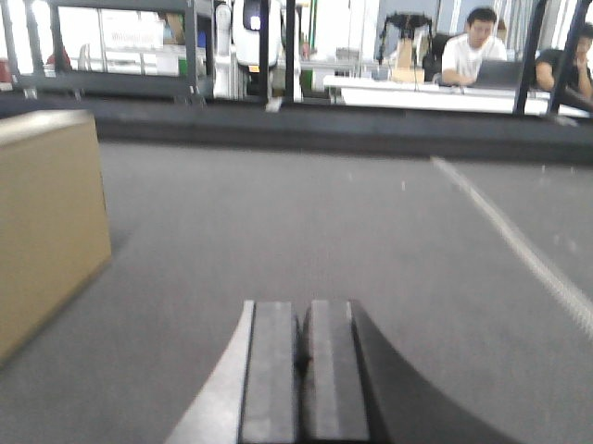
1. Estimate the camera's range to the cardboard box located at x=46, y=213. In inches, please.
15.2 inches
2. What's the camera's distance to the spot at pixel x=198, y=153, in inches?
37.1 inches
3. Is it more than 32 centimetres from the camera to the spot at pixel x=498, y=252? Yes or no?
yes
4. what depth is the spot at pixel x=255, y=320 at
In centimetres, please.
10.4 centimetres
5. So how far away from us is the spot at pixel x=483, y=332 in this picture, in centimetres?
40.8 centimetres
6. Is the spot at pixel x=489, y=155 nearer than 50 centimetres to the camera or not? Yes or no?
no
